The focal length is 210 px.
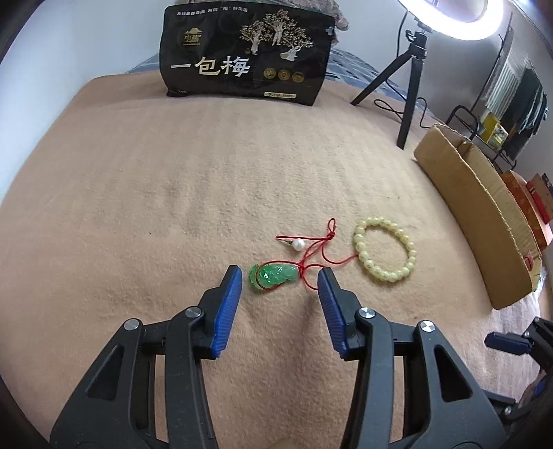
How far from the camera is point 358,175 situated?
8.07 inches

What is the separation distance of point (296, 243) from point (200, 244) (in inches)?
2.50

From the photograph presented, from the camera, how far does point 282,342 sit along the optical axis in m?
0.11

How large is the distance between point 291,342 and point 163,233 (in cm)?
10.8

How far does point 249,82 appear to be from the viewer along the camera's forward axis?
0.823ft

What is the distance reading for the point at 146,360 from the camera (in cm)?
5.2

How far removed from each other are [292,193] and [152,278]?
122 mm

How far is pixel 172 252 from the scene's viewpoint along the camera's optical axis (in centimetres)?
12.5

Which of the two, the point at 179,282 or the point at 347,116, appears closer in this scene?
the point at 179,282

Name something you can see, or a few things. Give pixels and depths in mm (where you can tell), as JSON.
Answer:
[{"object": "tripod", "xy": [411, 79], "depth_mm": 227}, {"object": "red cord", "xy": [320, 247]}, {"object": "black snack bag", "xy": [246, 55], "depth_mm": 223}, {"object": "green jade pendant", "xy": [274, 276], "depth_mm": 126}, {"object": "pearl earring", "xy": [298, 244], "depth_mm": 142}, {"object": "cardboard box", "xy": [477, 214]}]

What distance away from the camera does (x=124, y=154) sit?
0.547 feet

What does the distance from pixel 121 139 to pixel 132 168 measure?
62 millimetres

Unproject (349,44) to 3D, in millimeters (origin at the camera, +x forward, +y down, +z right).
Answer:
(1085, -1251, 522)

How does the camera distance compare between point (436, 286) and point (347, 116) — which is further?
point (347, 116)

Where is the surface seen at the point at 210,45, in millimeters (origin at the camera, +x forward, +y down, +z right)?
(202, -230, -89)

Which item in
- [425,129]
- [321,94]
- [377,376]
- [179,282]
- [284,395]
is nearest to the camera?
[377,376]

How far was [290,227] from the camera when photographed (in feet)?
0.50

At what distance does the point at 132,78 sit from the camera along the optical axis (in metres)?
0.28
